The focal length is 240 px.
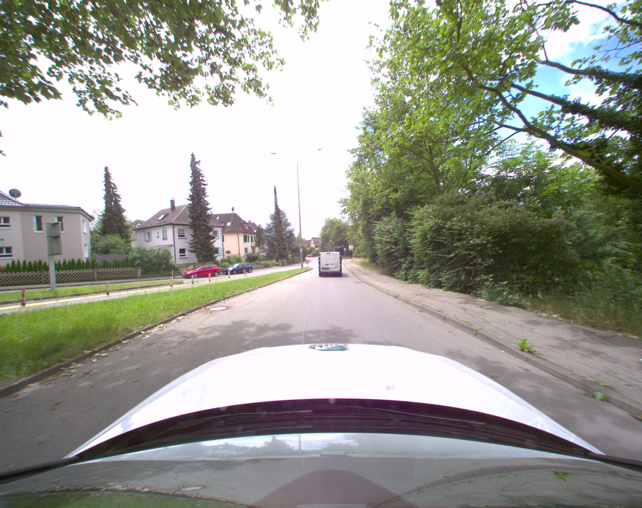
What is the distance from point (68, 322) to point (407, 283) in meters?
11.4

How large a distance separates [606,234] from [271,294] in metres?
12.1

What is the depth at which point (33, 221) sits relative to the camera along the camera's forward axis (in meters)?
23.8

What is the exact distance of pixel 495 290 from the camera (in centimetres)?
677

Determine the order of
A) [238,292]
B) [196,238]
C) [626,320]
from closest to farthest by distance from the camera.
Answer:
[626,320] → [238,292] → [196,238]

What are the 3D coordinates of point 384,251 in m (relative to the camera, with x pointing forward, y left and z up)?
(16.12, -3.95, 0.09)

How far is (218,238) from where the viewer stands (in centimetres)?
3972

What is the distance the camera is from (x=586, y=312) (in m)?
4.65

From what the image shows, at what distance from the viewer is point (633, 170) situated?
5739 millimetres

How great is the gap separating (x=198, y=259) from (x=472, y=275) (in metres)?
33.8

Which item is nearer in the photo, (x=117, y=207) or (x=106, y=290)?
(x=106, y=290)

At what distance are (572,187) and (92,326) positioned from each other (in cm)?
1911

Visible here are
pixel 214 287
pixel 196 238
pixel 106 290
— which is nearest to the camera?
pixel 214 287

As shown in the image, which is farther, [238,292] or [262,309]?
[238,292]

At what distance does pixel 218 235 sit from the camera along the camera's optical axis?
1572 inches

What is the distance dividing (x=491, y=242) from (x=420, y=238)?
3.00 m

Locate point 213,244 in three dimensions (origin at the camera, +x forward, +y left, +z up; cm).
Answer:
(3891, 1809, 120)

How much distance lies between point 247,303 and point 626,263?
10228 millimetres

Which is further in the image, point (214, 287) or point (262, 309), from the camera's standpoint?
point (214, 287)

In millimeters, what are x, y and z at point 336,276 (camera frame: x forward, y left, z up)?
(18761, -828, -1872)

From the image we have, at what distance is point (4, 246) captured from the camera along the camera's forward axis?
75.2 ft

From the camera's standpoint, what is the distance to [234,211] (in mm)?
56367

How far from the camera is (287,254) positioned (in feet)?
177
